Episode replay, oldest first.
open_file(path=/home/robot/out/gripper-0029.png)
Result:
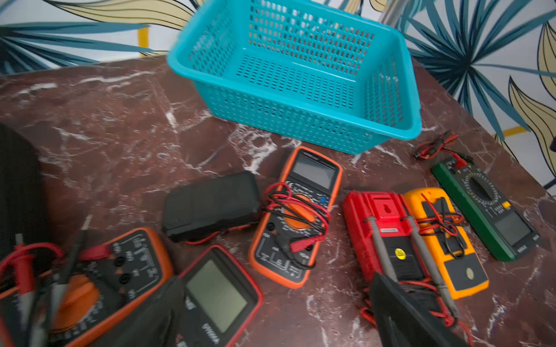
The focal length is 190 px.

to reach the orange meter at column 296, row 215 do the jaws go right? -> yes
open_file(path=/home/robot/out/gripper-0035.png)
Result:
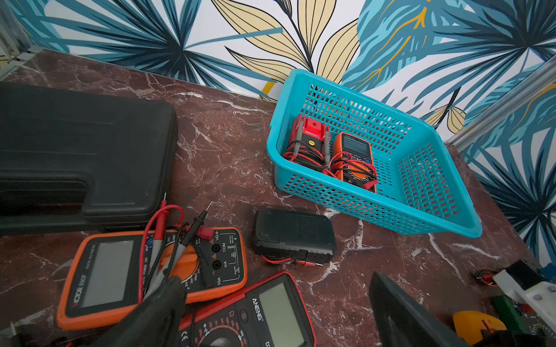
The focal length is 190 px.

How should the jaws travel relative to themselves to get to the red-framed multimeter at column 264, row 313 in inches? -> left: 0.6 inches / down: 5.8 inches / forward: 2.7 inches
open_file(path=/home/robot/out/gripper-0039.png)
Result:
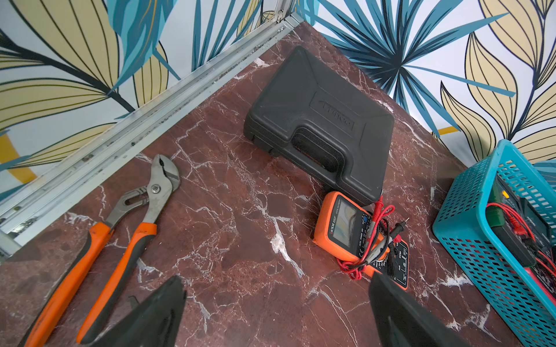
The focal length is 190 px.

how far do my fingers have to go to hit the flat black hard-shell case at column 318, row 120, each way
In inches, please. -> right: 2.5 inches / up: 0.8 inches / forward: 9.5 inches
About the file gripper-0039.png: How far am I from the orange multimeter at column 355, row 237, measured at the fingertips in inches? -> 8.6 inches
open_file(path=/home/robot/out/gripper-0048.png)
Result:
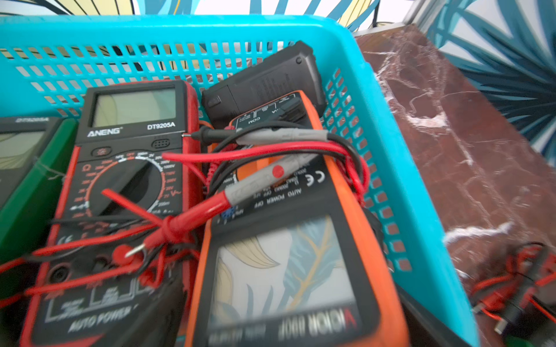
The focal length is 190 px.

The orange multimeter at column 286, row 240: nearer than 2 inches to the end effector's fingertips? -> yes
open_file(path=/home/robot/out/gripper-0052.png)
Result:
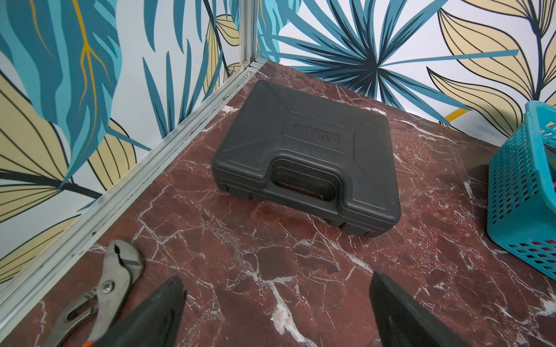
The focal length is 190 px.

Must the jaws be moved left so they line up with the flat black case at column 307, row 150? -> no
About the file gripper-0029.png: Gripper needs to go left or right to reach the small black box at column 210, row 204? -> left
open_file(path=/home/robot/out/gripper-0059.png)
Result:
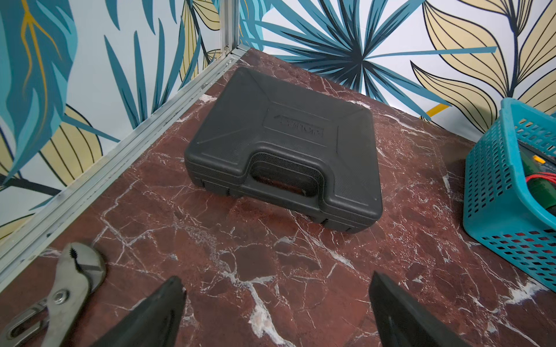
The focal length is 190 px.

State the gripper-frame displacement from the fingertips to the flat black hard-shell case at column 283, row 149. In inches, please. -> right: 0.3 inches / up: 0.2 inches / forward: 6.2 inches
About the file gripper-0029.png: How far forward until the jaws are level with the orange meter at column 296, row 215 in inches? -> 5.2 inches
